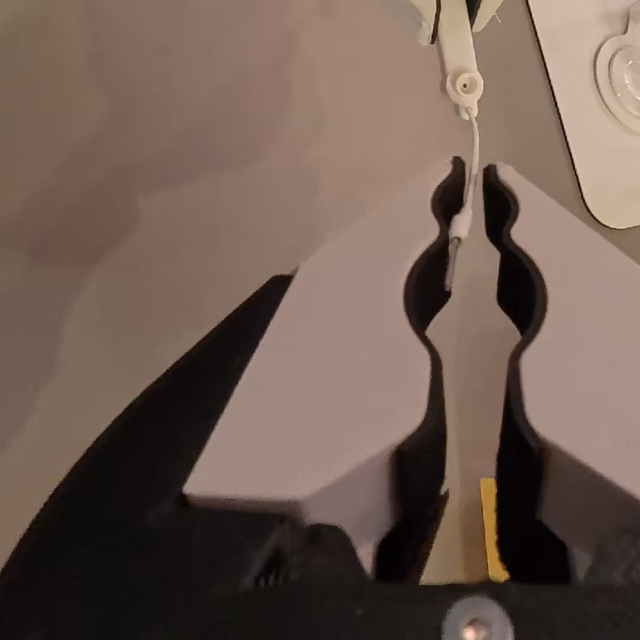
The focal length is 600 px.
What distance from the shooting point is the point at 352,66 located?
36.9 centimetres

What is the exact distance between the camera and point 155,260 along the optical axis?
33.7cm

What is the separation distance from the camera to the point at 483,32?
0.392 meters

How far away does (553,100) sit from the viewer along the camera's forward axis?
40.3 centimetres

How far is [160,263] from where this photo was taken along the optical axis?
0.337 meters

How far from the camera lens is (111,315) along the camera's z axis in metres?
0.330

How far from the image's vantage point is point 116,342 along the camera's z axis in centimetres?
33.0

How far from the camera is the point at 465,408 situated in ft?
1.201

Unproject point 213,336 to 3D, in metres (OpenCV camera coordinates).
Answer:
(-0.013, 0.001, 0.092)

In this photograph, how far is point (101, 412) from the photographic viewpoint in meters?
0.327
